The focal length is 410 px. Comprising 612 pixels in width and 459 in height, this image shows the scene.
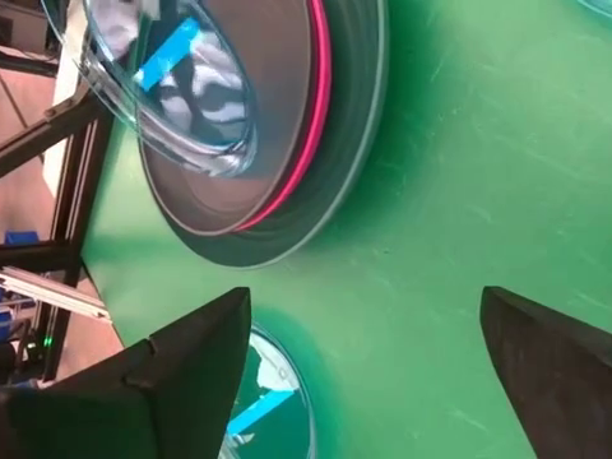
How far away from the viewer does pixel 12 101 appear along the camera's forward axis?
323.1cm

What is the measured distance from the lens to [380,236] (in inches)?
9.70

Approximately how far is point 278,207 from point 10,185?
4.196 m

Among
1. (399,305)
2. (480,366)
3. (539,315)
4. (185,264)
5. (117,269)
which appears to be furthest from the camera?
(117,269)

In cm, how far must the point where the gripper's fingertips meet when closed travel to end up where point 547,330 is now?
4.4

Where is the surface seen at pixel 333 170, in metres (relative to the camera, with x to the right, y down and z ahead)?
(0.015, -0.033, 0.230)

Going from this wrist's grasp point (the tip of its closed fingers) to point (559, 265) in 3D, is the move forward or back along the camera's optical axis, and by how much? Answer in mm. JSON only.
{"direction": "forward", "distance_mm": 73}

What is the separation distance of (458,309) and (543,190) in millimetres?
73

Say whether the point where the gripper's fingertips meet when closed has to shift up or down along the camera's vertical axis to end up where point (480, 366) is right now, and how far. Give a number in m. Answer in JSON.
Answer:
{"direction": "down", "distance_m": 0.051}

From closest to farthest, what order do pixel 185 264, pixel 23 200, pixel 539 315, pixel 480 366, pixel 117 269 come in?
pixel 539 315 → pixel 480 366 → pixel 185 264 → pixel 117 269 → pixel 23 200

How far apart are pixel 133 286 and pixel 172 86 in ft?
0.881

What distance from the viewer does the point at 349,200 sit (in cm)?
26.0

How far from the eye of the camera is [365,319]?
0.843 ft

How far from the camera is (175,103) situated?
0.901ft

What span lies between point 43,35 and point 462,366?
2.587m

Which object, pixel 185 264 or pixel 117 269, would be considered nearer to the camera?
pixel 185 264

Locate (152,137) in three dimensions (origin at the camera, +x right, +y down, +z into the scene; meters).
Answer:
(-0.105, -0.063, 0.288)

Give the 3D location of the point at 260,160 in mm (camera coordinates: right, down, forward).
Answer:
(-28, -44, 262)

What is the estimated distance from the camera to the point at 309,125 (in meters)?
0.227

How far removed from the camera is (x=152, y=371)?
64mm

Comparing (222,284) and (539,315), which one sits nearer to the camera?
(539,315)

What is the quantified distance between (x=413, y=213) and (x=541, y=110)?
0.080 m

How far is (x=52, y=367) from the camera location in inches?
26.50

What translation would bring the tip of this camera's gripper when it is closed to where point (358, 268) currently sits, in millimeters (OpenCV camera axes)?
(18, 5, 149)

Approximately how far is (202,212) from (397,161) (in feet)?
0.475

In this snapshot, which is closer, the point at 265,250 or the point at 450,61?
the point at 450,61

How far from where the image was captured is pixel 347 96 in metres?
0.224
